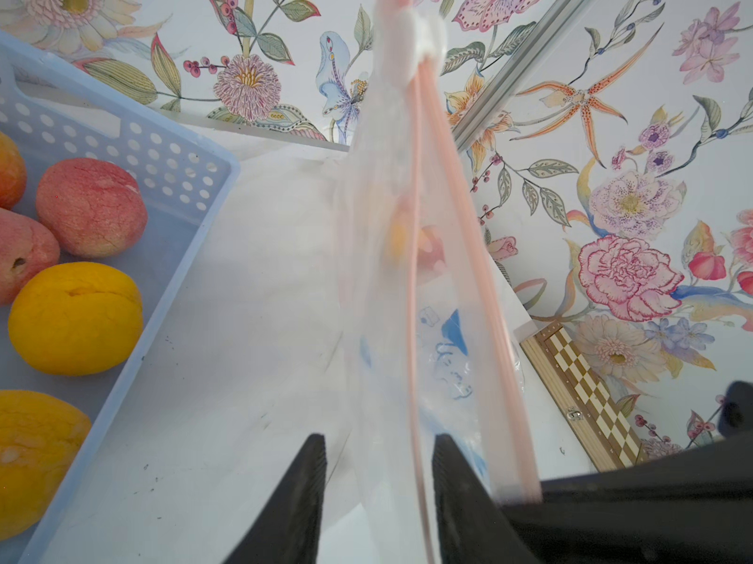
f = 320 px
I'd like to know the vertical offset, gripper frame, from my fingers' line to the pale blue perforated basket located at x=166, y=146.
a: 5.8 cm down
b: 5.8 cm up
b: 5.8 cm up
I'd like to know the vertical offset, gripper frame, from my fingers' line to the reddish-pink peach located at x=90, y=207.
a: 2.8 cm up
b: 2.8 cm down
a: 2.8 cm up
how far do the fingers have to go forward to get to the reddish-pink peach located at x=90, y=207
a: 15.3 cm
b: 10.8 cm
a: 15.3 cm
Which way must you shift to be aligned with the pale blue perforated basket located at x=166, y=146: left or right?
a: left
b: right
a: left
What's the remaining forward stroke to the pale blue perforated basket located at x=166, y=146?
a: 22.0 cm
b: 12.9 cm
a: 22.0 cm
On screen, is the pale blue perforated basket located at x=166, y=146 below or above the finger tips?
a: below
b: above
b: above
